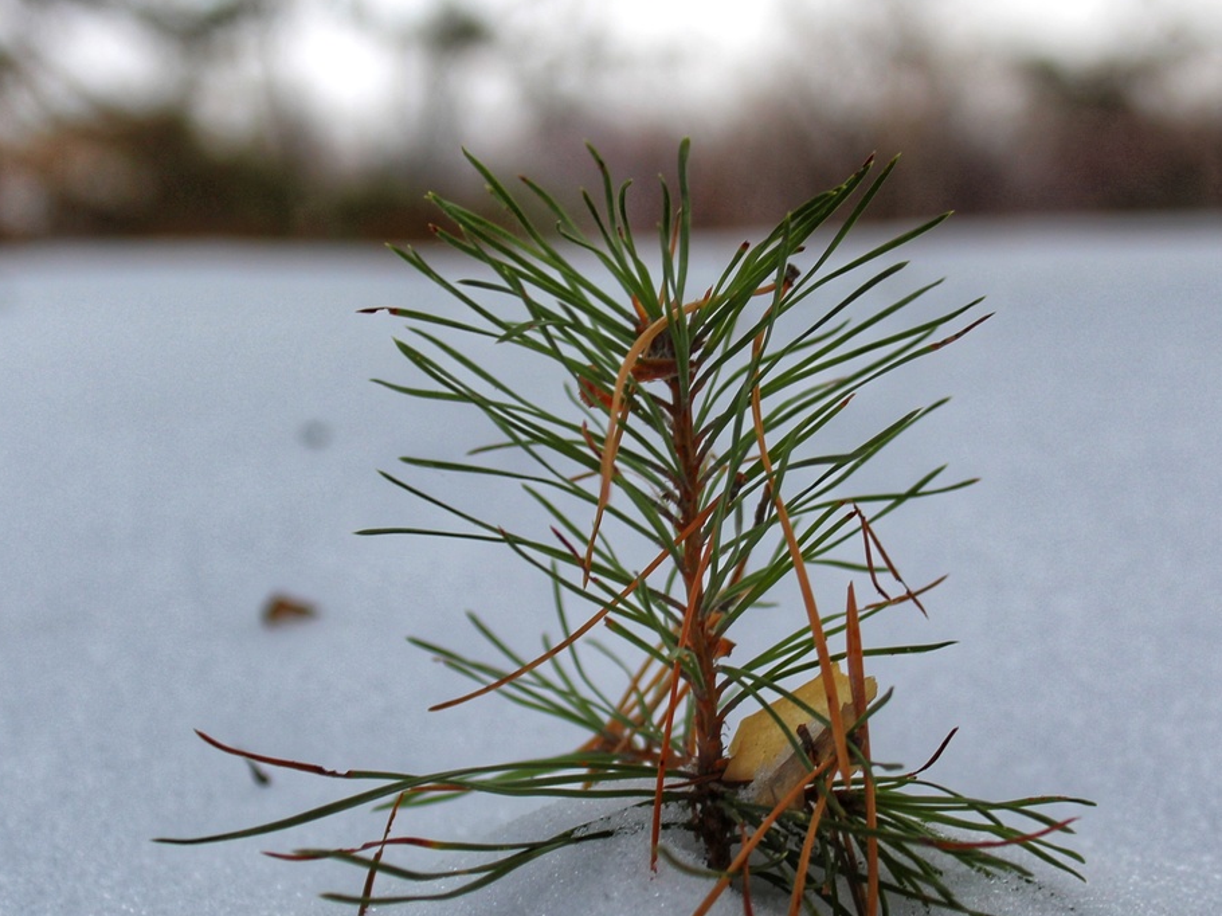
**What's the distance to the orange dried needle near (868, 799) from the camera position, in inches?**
Approximately 8 inches.

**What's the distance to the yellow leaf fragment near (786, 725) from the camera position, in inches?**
Approximately 8 inches.

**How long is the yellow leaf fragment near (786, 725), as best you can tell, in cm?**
Around 2 centimeters long.

